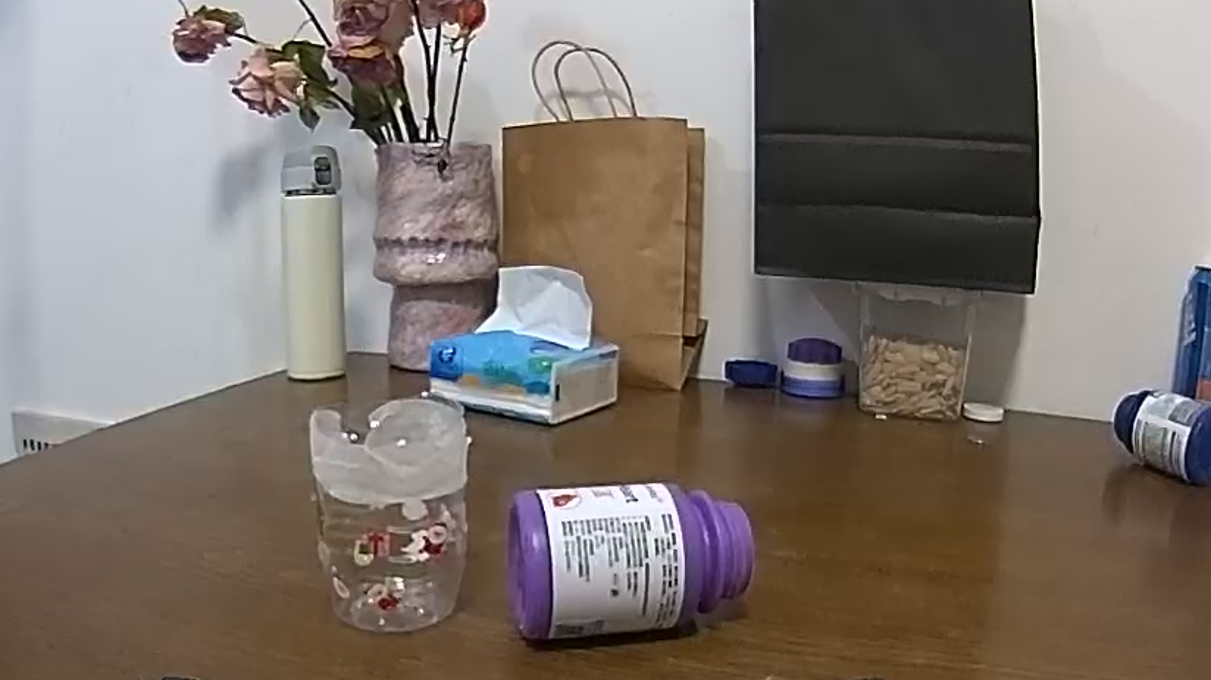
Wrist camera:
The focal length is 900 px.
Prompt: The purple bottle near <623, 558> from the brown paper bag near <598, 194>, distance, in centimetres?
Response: approximately 59.2cm

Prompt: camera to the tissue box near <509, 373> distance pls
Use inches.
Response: approximately 28.9in

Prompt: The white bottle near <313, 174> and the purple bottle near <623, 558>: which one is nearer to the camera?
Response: the purple bottle

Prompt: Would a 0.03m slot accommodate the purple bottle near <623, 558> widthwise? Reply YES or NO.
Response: NO

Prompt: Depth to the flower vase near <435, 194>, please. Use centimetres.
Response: approximately 87.5cm

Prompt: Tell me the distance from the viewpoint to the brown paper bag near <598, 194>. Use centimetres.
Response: approximately 87.1cm

